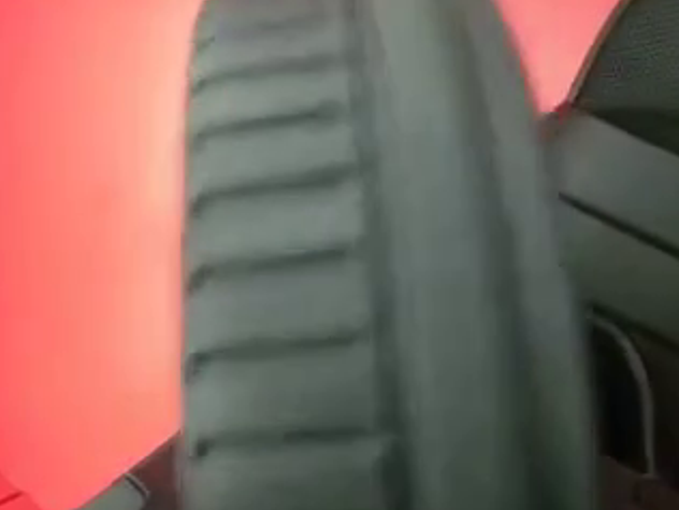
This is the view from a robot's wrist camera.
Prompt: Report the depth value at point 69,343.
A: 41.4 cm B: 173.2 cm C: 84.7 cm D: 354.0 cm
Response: A: 41.4 cm

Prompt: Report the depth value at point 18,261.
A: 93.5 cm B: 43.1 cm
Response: B: 43.1 cm

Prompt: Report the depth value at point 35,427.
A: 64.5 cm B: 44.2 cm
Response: B: 44.2 cm

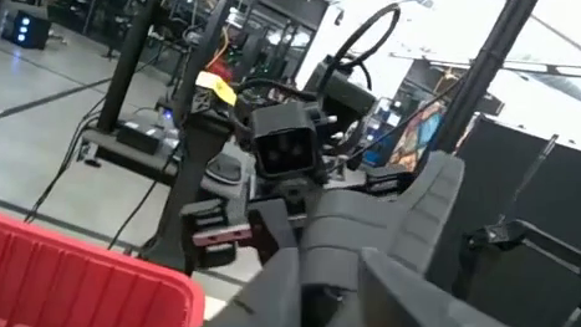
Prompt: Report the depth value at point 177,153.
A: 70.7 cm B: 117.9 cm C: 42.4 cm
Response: B: 117.9 cm

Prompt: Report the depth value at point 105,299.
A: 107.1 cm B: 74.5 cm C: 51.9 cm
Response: C: 51.9 cm

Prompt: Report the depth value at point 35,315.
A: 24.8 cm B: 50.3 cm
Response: B: 50.3 cm

